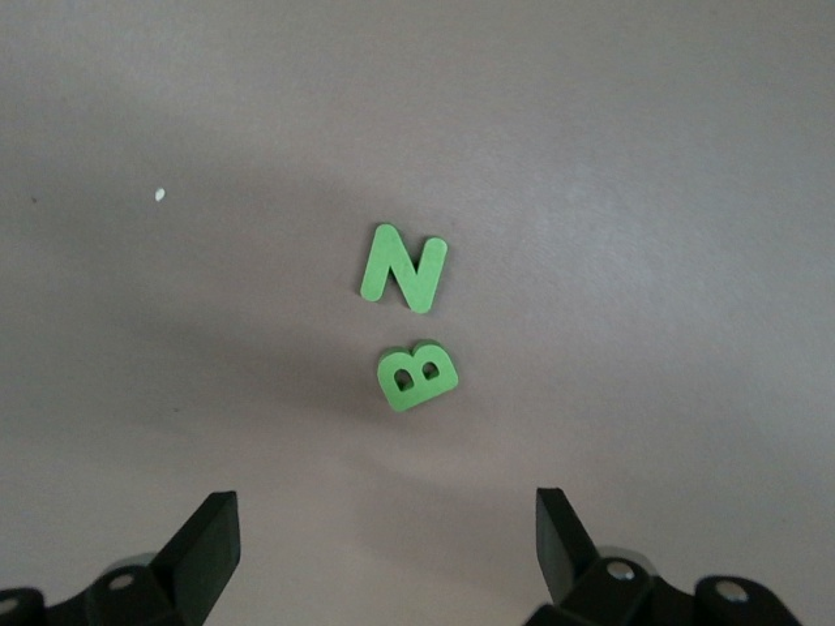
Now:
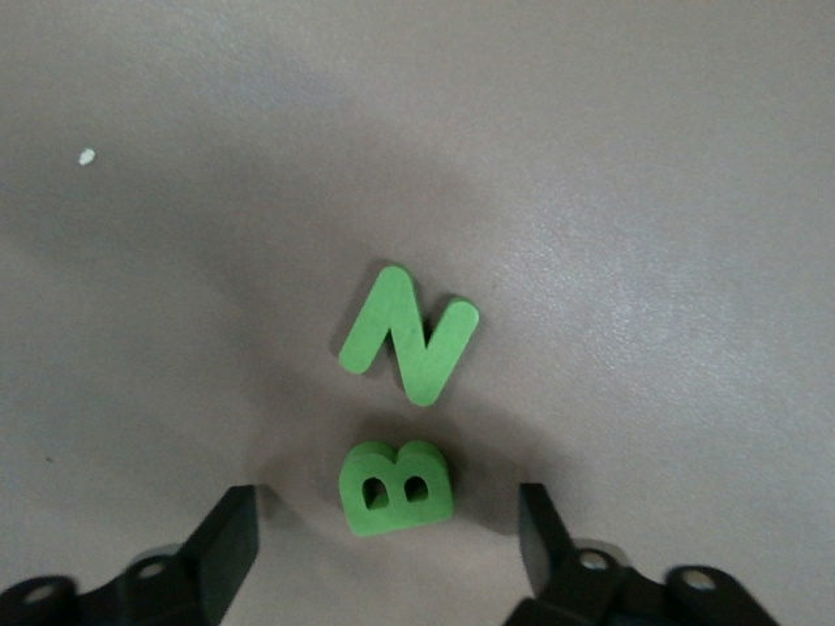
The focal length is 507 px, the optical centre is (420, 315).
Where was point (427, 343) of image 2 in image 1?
[416, 271]
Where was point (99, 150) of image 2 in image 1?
[168, 187]
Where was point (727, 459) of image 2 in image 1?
[633, 308]
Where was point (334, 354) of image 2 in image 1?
[356, 291]
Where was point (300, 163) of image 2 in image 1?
[306, 168]
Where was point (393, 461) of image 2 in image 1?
[411, 354]
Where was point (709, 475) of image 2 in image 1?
[623, 322]
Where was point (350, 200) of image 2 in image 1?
[344, 186]
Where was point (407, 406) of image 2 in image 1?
[412, 315]
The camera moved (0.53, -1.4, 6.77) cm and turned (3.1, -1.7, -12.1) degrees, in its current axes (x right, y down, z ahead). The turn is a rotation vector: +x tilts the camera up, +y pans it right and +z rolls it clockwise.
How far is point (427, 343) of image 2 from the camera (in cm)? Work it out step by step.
Match in image 1: (416, 271)
Lens distortion: small
With the camera's turn undone = (416, 271) rotated by (-3.1, 1.7, 12.1) degrees = (437, 300)
Parallax in y = 300 - 343 = -43 px
Pixels from centre = 300 - 315 = -15 px
Depth = (focal length · move down - pixels from centre · move ahead) / parallax = (507 · (-1.4) - (-15) · 6.77) / (-43) = (-709.8 - (-101.55)) / (-43) = -608.25 / (-43) = 14.1 cm
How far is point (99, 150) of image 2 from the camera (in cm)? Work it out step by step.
Match in image 1: (168, 187)
Lens distortion: small
With the camera's turn undone = (168, 187) rotated by (-3.1, 1.7, 12.1) degrees = (218, 170)
Parallax in x = 218 - 99 = 119 px
Pixels from centre = 218 - 420 = -202 px
Depth = (focal length · move right - pixels from centre · move ahead) / parallax = (507 · 0.53 - (-202) · 6.77) / 119 = (268.71 - (-1367.54)) / 119 = 1636.25 / 119 = 13.8 cm
